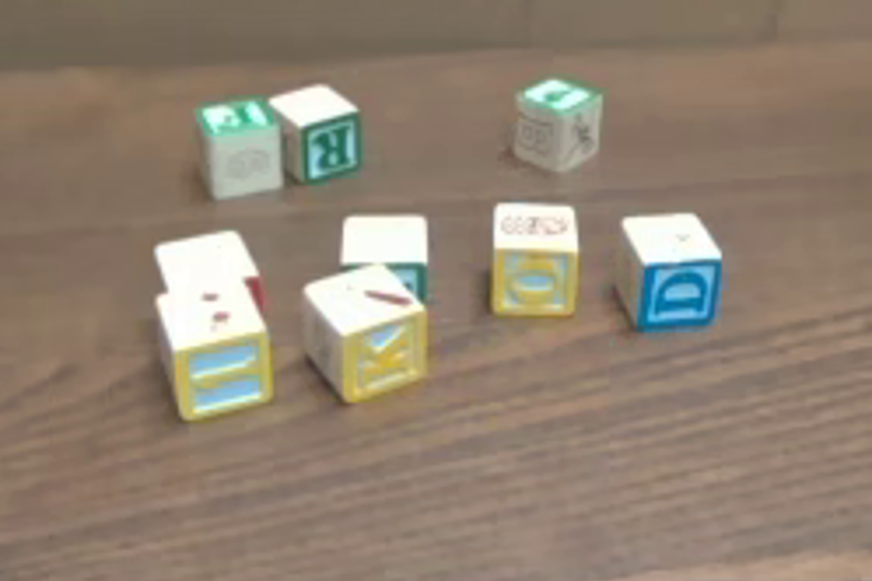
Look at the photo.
What would you say the width of the numbered cube @ (x=362, y=309) is in millimetres? A rough figure will do. Reply in plain English. -> About 41 mm across.
How far does the numbered cube @ (x=362, y=309) lie from the point of view of this shot in millimetres? A rough figure will do. Reply in plain English. -> It's about 371 mm away.
